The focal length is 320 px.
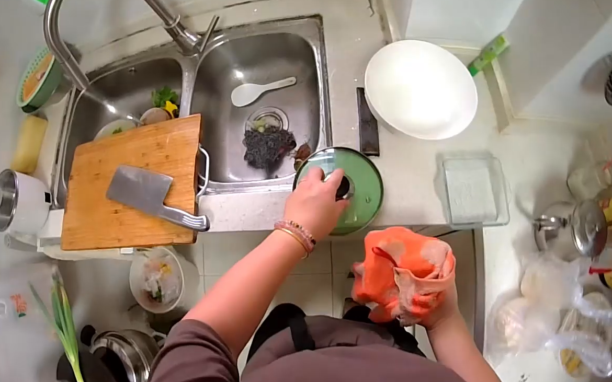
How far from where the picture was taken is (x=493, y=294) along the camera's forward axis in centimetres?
51.9

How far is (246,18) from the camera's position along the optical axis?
0.725m

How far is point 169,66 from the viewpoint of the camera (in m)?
0.861

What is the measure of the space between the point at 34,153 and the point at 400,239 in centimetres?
97.6

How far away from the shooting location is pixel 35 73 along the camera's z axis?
26.71 inches

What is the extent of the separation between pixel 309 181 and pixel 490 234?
0.364m

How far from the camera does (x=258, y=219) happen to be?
1.957 ft

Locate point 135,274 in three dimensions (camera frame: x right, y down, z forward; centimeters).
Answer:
(-70.4, 33.4, 116.6)

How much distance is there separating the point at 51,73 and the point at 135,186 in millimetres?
448

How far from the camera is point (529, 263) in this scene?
472 millimetres

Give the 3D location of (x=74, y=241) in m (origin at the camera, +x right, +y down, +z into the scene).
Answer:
(-0.539, 0.104, 0.602)

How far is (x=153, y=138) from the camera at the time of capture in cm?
66.3

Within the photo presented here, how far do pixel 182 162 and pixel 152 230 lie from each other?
0.503ft

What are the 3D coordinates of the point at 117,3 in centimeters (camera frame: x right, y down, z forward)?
(-55.0, -58.9, 72.9)

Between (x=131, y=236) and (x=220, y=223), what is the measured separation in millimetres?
197

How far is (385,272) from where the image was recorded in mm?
467

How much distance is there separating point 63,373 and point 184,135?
30.31 inches

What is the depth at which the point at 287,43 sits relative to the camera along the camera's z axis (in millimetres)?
727
